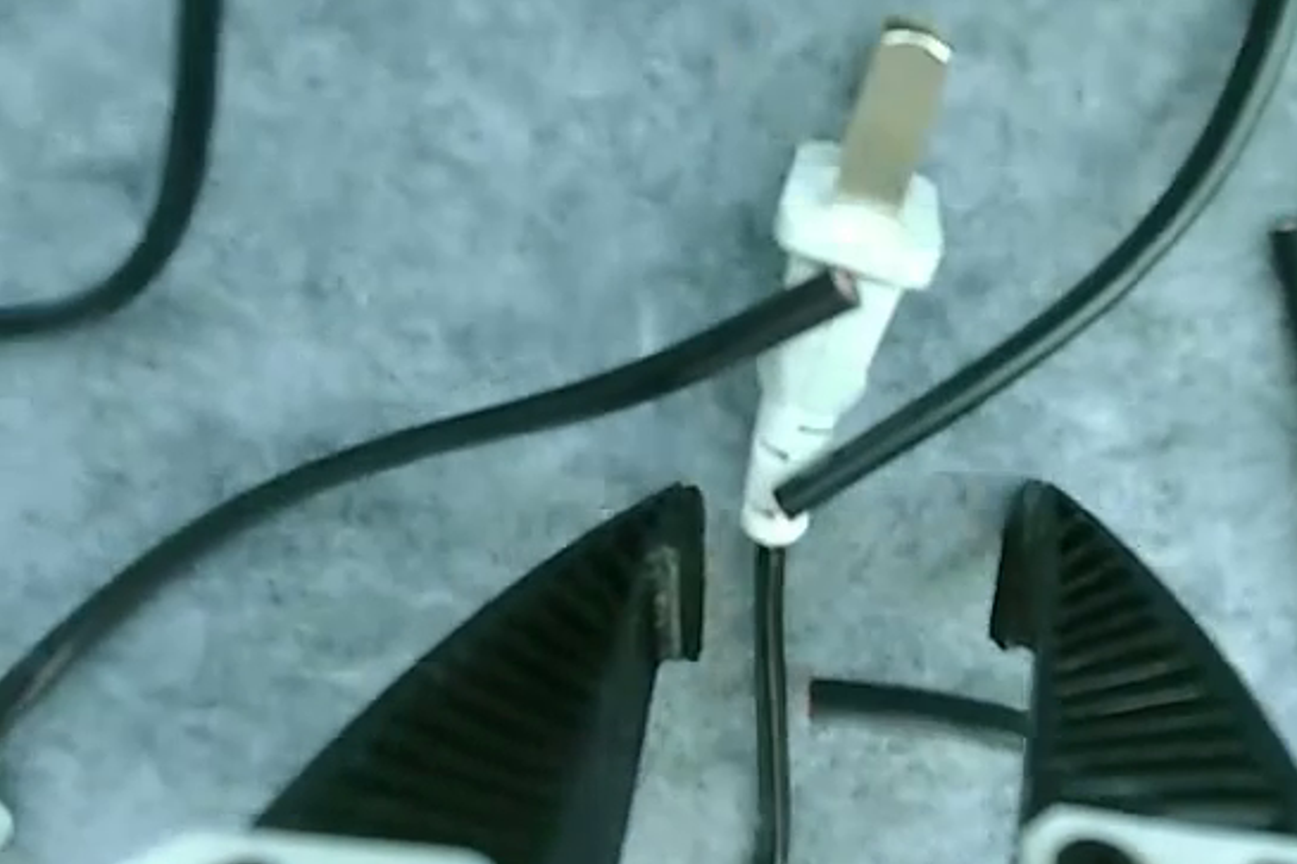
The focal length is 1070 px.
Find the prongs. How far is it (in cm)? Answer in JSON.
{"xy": [896, 117], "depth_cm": 10.6}
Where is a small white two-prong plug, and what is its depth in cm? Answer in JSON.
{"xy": [848, 258], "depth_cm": 10.7}
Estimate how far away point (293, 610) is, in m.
0.130
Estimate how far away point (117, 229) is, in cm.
11.3
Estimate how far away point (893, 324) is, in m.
0.117
